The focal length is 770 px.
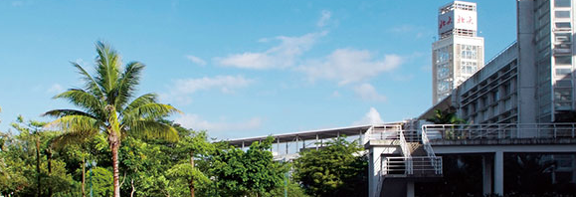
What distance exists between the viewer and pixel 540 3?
50.6 meters

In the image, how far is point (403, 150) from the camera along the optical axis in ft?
122

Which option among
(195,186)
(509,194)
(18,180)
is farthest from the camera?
(195,186)

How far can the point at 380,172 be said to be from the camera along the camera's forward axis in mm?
38835

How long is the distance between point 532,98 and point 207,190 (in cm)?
2234

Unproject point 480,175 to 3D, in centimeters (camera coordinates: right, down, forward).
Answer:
(1065, 429, 4344)

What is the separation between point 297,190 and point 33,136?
24303 millimetres

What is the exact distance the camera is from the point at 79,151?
4733 cm

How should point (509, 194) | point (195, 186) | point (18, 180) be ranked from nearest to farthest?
point (509, 194)
point (18, 180)
point (195, 186)

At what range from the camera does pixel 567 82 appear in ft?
158

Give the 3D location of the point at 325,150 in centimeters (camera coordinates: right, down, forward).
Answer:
(265, 367, 5434)

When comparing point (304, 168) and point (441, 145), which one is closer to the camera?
point (441, 145)

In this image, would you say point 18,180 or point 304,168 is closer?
point 18,180

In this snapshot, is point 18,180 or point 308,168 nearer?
point 18,180

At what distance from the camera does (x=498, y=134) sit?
39.5m

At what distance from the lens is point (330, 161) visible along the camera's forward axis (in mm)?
53295

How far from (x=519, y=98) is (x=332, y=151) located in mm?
12903

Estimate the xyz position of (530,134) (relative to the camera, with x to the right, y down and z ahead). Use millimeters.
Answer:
(14341, 2149, 46437)

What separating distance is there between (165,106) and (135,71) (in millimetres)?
2138

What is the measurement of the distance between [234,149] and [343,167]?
32.6 feet

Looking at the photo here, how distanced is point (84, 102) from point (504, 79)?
34826mm

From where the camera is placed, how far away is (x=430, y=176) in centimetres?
3528

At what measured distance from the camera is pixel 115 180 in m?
34.2
